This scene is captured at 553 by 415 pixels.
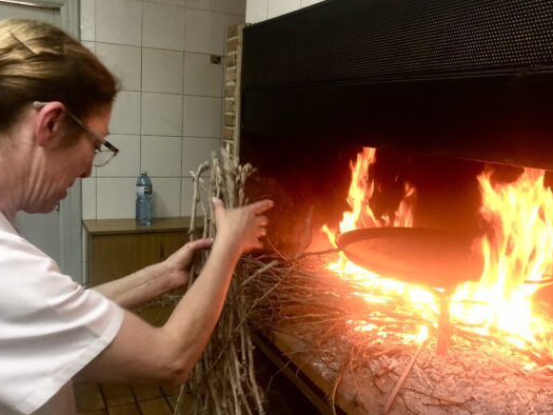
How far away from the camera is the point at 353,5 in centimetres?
159

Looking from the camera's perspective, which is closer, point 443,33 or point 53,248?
point 443,33

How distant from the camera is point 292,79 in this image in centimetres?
190

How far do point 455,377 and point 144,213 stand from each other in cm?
214

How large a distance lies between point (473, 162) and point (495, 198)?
154 millimetres

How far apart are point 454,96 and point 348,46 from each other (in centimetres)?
48

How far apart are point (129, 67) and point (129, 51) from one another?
93mm

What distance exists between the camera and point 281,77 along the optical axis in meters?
1.97

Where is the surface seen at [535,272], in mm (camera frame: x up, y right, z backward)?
(-202, 806, -1618)

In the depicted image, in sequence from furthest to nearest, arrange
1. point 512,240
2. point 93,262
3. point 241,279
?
point 93,262 → point 512,240 → point 241,279

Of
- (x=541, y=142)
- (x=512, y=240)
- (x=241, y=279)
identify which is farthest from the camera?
(x=512, y=240)

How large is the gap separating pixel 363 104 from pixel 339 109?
120 mm

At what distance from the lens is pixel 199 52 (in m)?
3.15

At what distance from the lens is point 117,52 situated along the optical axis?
9.65ft

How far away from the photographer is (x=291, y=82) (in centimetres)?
191

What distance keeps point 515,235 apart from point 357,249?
0.51 meters

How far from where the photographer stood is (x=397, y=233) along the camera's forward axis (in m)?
1.75

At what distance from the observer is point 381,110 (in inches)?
58.0

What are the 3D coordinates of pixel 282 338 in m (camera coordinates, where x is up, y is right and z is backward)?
(-0.39, 0.02, -1.52)

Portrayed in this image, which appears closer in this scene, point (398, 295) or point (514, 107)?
point (514, 107)

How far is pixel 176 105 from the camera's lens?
123 inches

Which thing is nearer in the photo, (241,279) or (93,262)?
(241,279)

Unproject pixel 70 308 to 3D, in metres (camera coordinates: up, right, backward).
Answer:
(-0.15, -0.31, -0.78)
